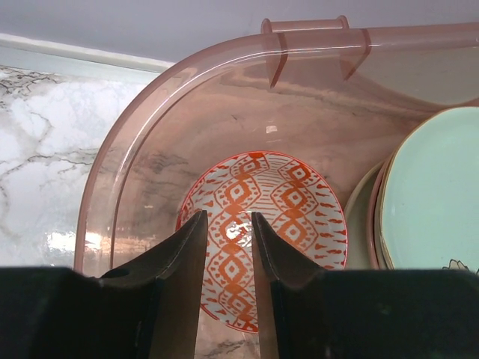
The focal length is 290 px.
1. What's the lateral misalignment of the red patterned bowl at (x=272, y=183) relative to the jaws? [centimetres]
Probably 2.9 cm to the right.
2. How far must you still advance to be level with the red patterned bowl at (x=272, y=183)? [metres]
The red patterned bowl at (x=272, y=183): 0.061 m.
